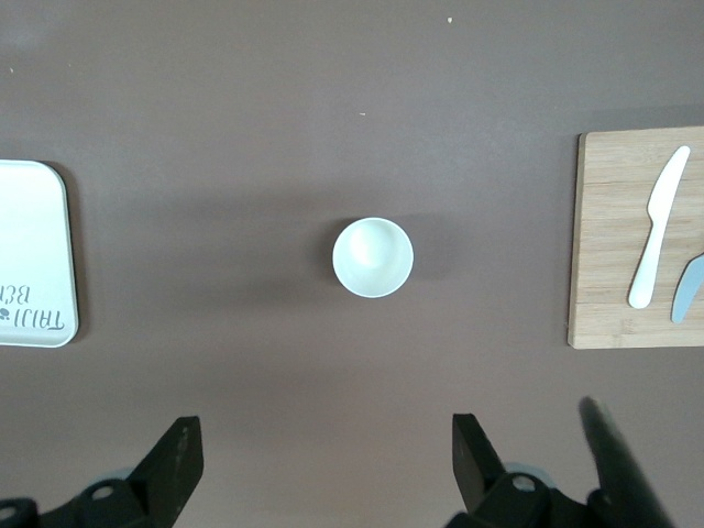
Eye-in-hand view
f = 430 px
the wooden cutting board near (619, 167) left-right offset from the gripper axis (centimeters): right: 29.0
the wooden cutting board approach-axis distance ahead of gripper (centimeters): 29.0
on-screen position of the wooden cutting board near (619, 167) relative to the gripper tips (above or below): above
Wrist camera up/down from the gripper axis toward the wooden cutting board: up
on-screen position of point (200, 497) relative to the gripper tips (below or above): below
